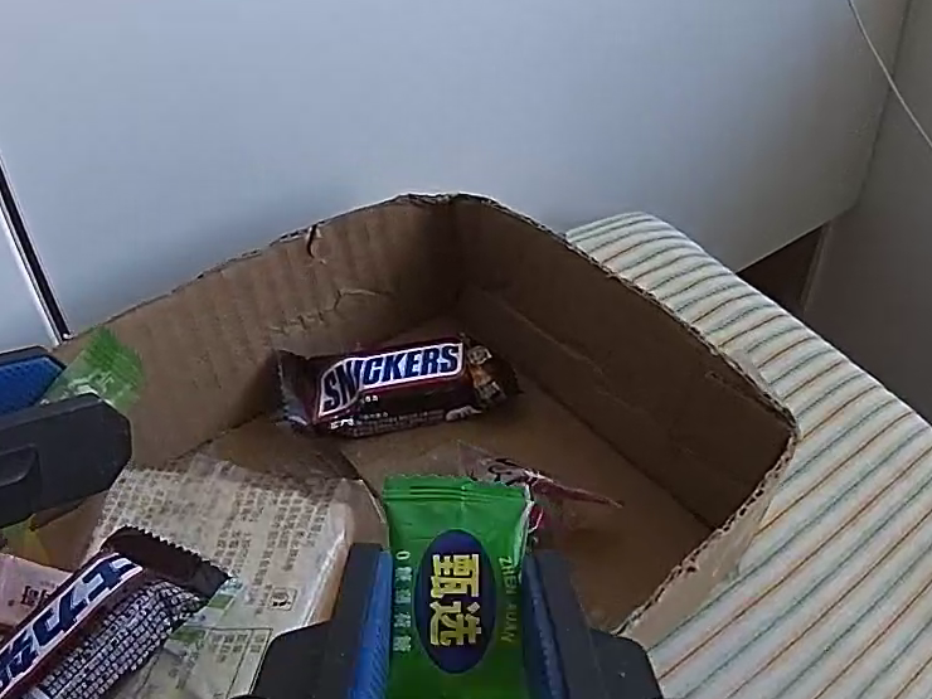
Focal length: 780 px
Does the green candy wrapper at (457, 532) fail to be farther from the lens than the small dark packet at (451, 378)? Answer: yes
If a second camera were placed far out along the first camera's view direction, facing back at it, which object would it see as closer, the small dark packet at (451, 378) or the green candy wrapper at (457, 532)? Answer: the small dark packet
